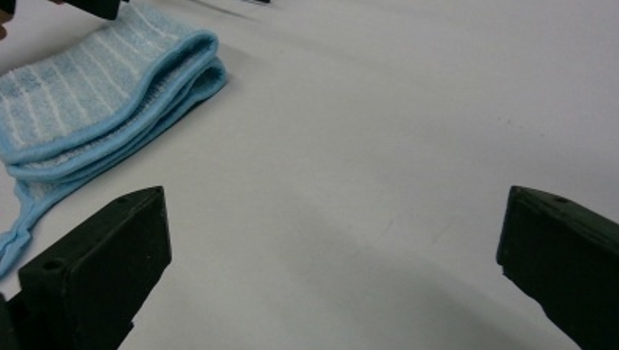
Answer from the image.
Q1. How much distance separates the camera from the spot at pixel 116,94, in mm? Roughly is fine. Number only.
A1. 211

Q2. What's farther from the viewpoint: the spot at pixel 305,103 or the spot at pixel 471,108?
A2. spot at pixel 305,103

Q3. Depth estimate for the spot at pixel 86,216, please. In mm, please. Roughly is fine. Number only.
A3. 184

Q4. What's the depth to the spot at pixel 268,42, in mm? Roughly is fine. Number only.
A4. 256

